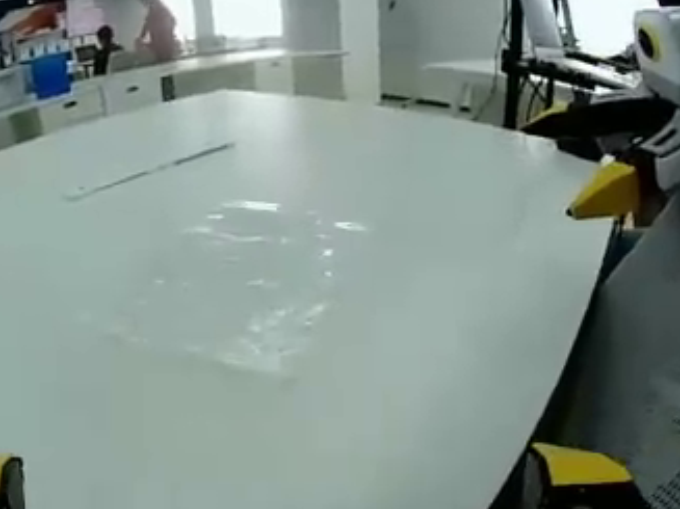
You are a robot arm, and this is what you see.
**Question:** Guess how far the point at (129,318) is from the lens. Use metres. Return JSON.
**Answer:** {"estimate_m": 0.301}

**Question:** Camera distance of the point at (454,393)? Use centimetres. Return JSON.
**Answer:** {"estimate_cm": 24.6}

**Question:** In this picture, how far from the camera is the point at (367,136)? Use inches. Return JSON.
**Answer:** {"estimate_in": 30.0}

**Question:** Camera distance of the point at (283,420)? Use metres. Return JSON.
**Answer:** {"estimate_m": 0.228}

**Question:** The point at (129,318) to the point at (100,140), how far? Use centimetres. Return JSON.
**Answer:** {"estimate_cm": 69.3}

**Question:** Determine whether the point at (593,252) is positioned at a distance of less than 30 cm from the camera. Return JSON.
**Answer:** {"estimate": false}

